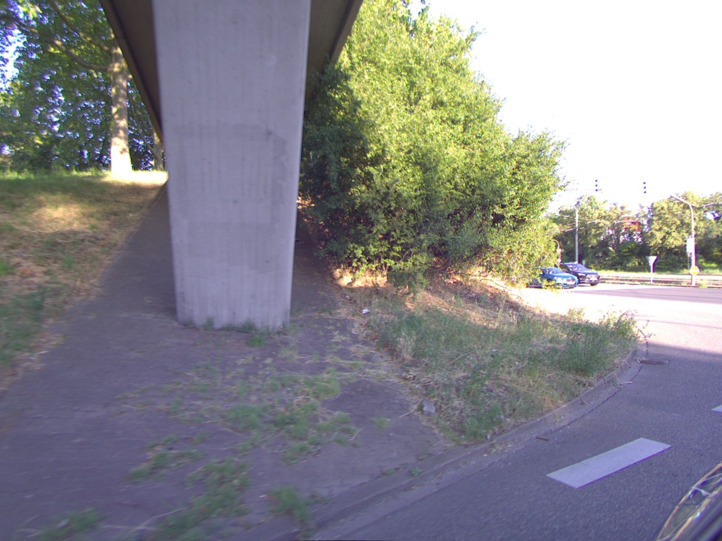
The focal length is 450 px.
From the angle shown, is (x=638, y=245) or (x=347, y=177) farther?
(x=638, y=245)

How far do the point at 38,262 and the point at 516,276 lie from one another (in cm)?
1530

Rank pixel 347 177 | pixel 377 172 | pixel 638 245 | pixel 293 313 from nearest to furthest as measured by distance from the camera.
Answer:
pixel 293 313, pixel 347 177, pixel 377 172, pixel 638 245

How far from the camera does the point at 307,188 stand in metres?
8.46

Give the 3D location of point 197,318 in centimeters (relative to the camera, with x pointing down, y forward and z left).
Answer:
(58, 559, 206)

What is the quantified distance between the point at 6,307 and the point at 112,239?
3209mm

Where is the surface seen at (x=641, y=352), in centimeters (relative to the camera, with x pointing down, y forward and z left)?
(144, 842, -515)

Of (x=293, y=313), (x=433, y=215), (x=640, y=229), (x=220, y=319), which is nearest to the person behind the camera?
(x=220, y=319)

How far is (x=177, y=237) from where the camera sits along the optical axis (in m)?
5.01

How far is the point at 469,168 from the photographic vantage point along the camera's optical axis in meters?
8.95

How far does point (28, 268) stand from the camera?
5.89m

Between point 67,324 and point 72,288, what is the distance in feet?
3.17

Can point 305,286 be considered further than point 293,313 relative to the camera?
Yes

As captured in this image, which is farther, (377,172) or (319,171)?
(377,172)

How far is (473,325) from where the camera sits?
7.44 meters

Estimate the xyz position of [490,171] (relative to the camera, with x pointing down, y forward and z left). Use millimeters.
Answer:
(-1956, 9308, -2659)

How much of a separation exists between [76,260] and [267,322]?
3.13 metres

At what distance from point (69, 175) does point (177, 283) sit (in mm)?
9761

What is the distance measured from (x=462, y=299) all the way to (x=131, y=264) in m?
6.09

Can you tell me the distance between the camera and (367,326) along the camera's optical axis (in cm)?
683

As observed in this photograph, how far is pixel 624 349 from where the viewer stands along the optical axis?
7.60 meters

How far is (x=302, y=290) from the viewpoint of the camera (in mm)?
7816

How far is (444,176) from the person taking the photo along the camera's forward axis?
8.55 m
